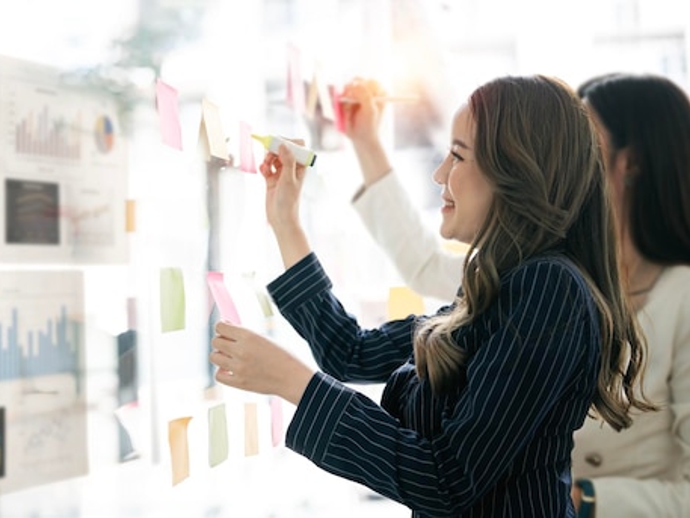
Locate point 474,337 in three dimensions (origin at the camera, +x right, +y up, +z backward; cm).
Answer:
(13, -8, -91)

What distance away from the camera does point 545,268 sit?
87cm

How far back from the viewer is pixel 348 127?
1.46 meters

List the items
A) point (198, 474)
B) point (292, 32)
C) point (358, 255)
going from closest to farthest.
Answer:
point (198, 474) < point (292, 32) < point (358, 255)

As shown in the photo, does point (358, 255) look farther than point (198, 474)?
Yes

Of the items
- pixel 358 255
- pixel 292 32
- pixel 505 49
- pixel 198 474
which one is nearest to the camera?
pixel 198 474

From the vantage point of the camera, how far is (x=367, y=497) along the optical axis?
1586 mm

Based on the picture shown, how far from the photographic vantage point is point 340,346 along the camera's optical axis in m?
1.10

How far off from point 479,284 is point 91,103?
0.43m

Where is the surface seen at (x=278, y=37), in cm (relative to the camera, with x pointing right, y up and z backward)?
(-10, 32, -127)

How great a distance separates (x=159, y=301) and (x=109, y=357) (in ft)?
0.28

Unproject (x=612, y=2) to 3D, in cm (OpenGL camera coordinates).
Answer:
(57, 55, -193)

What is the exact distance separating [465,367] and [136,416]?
35cm

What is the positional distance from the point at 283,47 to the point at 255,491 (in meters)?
0.62

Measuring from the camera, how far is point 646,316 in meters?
1.33

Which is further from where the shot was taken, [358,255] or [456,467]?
[358,255]

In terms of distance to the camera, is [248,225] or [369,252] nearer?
[248,225]

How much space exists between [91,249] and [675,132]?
97 centimetres

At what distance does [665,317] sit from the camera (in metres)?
1.33

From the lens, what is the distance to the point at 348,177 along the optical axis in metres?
1.51

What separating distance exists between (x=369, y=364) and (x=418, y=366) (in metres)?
0.19

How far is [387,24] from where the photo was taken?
5.43 ft

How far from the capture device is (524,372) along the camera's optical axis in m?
0.82
